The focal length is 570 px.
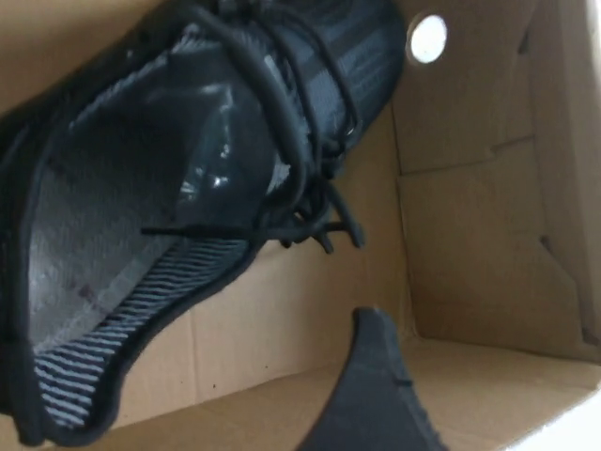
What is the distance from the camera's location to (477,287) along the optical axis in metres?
0.309

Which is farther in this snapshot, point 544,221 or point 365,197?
point 365,197

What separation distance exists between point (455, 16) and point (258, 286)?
17.8 centimetres

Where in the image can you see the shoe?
(189, 141)

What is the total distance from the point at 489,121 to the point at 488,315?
0.102 meters

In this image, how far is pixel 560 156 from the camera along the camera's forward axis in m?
0.265

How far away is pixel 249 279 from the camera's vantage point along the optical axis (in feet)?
0.924

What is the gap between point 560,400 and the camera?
22.3 centimetres

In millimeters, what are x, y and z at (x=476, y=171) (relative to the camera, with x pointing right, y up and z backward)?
(95, 35, -304)

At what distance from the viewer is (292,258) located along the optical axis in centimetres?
29.8

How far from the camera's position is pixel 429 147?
0.330 metres

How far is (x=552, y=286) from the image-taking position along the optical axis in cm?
27.4

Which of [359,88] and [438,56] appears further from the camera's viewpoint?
[438,56]

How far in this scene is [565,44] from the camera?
0.851ft

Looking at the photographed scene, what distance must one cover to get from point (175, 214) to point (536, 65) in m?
0.183

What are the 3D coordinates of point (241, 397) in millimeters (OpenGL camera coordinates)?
(-25, -73, -262)

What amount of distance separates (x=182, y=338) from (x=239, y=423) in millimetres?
49

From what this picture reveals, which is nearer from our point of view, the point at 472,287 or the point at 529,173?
the point at 529,173
